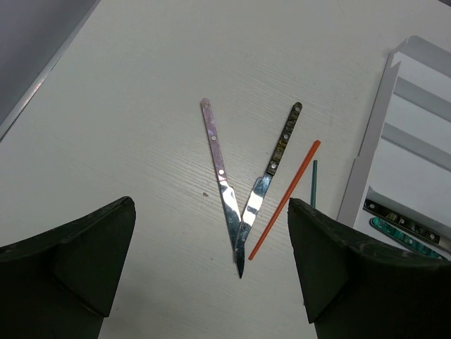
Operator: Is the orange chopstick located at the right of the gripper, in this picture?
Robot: Yep
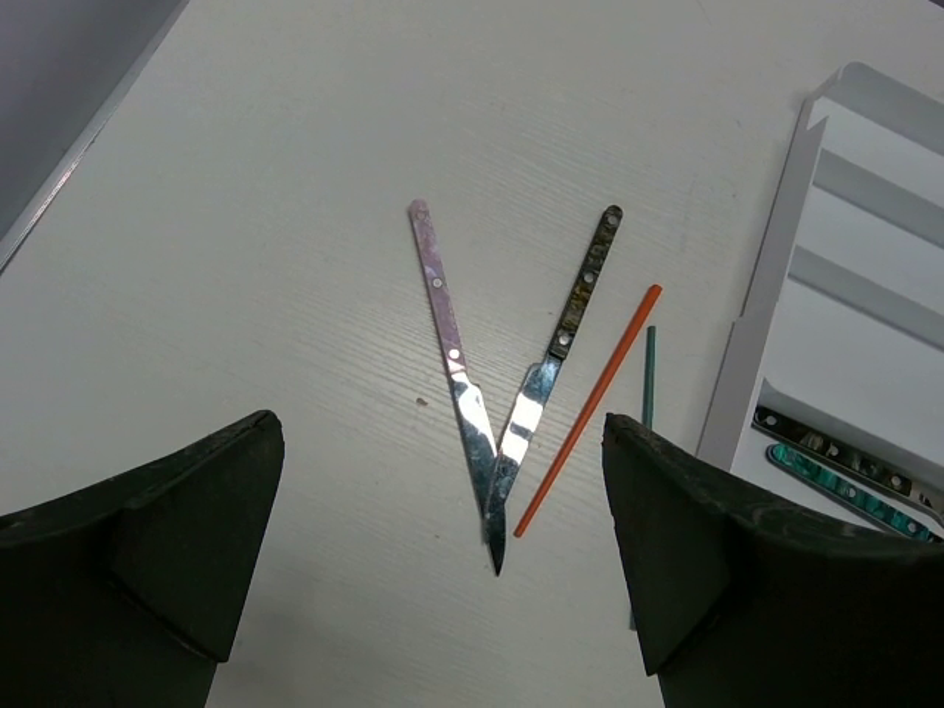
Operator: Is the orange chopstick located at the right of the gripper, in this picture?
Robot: Yep
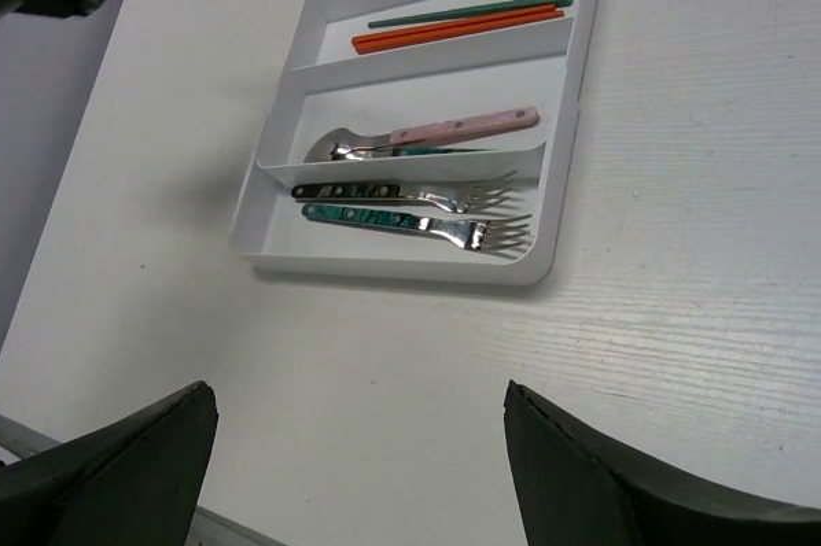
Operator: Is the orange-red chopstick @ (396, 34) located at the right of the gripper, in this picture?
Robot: Yep
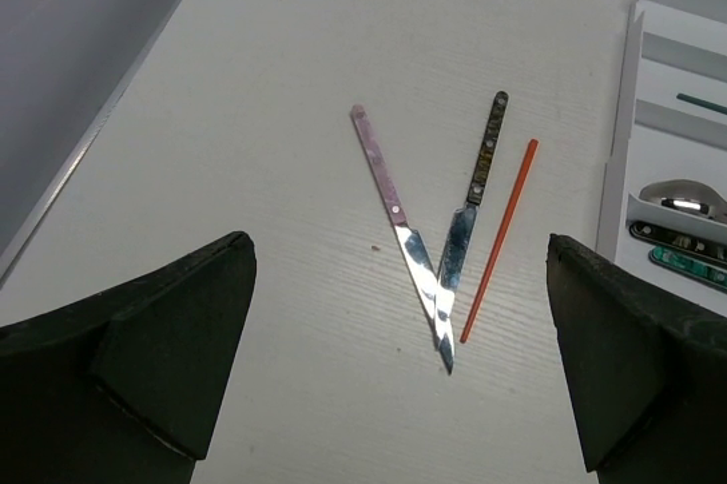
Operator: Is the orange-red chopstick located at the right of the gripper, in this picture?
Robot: Yep
